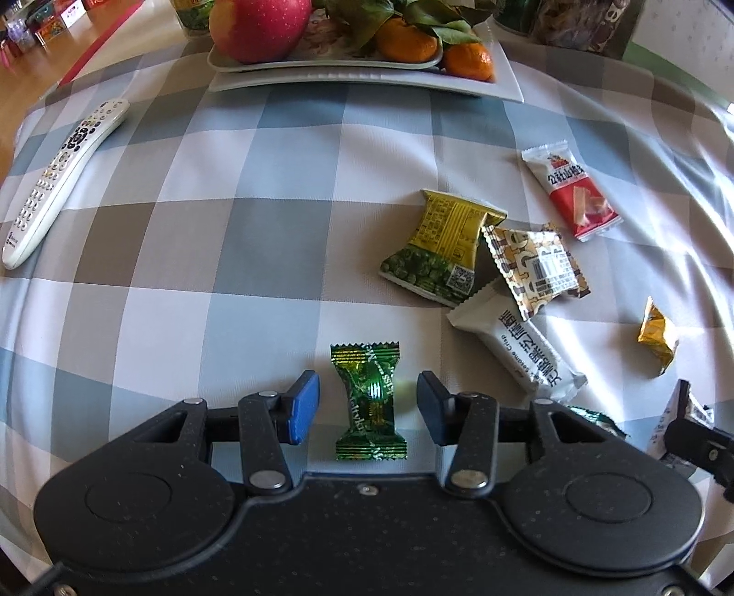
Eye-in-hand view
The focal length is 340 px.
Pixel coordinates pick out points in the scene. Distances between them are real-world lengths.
Measure the straight-line distance from the spot at (520, 232) to the spot at (475, 363). Reply in plain English.
=> roughly 0.073 meters
What is the depth value of the spot at (424, 13)? Reply in plain English.
=> Approximately 0.171 meters.
Say whether the spot at (496, 196) is located less than 0.5 meters from the camera that shot this. Write 1 for yes and 0 for no.
=> 1
Which one's further back, the spot at (538, 136) or the spot at (167, 306)? Reply in plain English.
=> The spot at (538, 136) is the more distant one.
Let me know the depth of the spot at (520, 232). Reply in plain English.
=> About 0.166 meters from the camera.
What's the distance from my viewpoint to the spot at (475, 363)? Reply in plain English.
=> The camera is 0.170 meters from the spot at (475, 363).
